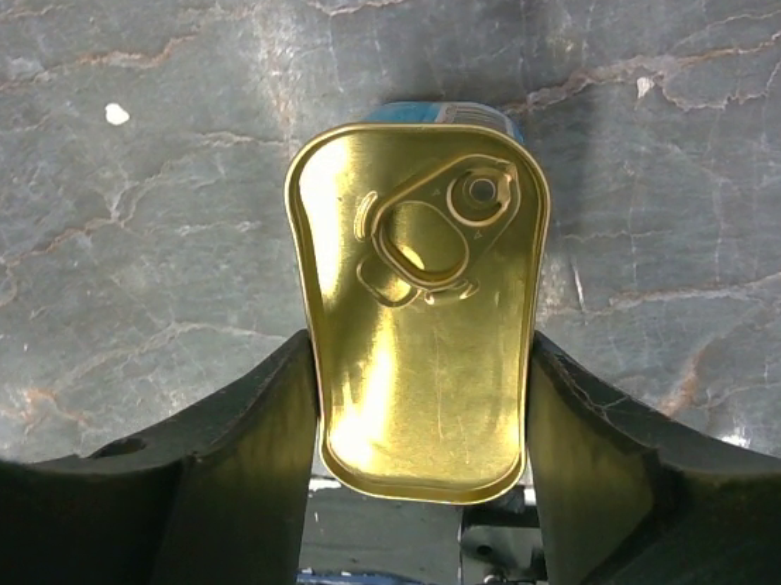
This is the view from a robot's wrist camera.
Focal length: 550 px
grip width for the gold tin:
52 mm
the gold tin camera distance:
117 mm
